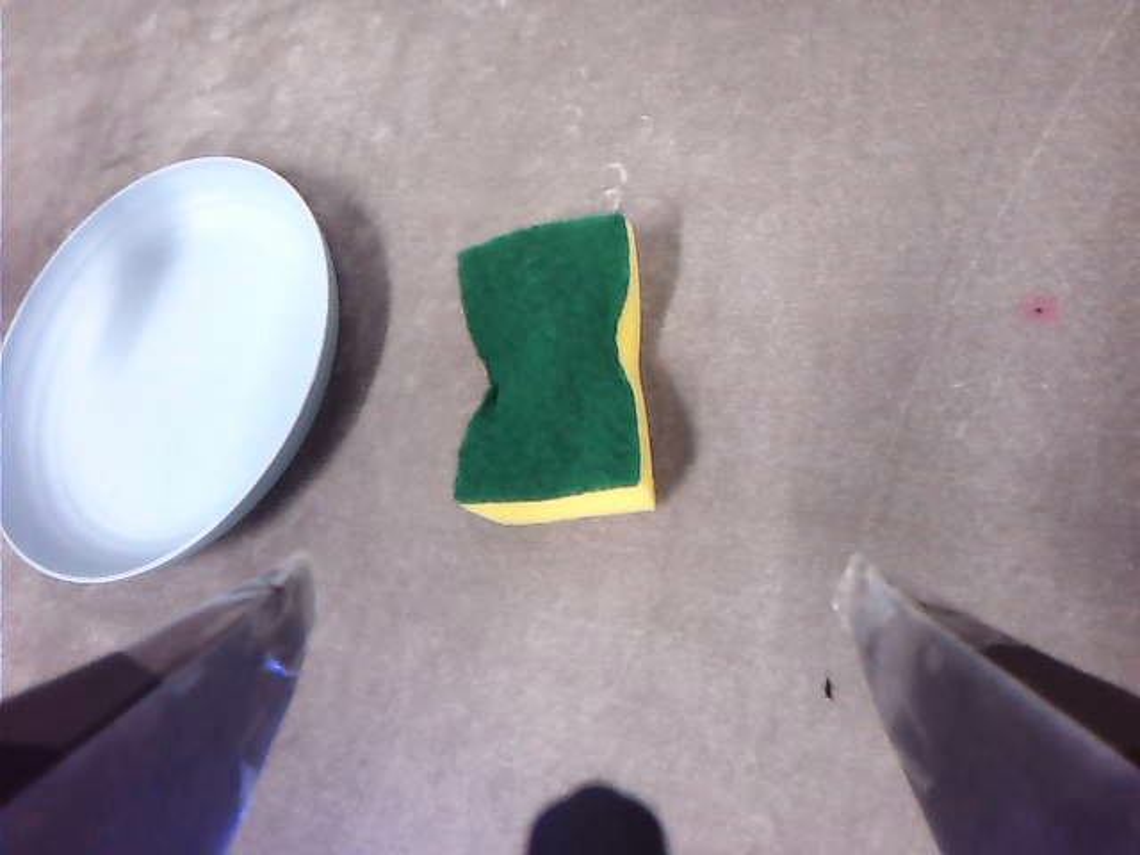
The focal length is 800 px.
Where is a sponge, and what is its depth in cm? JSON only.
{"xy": [556, 444], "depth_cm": 26.3}
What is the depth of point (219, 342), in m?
0.371
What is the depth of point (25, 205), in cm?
47.7
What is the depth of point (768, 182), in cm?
29.7
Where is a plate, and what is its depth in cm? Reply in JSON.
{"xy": [171, 339], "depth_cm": 38.2}
